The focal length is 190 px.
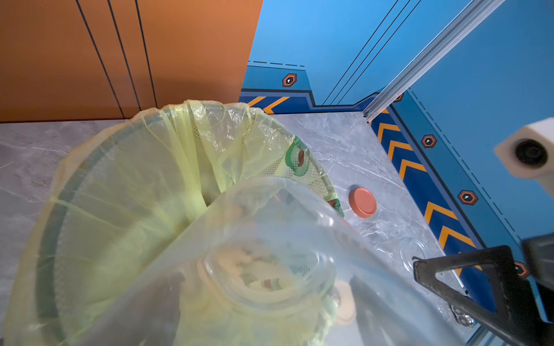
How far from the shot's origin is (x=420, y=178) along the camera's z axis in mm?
714

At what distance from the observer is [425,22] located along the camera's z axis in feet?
1.728

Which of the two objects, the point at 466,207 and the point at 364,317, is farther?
the point at 466,207

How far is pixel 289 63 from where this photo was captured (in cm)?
49.8

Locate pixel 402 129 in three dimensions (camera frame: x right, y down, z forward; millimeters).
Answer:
(507, -146, 748)

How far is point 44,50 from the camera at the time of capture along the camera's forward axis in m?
0.307

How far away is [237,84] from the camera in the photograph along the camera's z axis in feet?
1.631

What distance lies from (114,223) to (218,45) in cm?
36.5

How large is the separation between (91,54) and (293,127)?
48.0 centimetres

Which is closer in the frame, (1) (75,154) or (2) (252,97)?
(1) (75,154)

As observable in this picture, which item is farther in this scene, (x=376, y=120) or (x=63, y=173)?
(x=376, y=120)

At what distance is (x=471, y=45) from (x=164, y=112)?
814 millimetres

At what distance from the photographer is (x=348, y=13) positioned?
431 mm

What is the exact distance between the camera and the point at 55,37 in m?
0.297

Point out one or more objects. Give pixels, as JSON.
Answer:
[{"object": "held jar", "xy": [269, 240]}]

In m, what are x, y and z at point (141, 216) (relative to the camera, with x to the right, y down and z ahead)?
(-0.126, 0.043, 0.189)

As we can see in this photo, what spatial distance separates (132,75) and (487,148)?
0.915m

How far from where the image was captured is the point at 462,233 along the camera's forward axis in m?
0.626
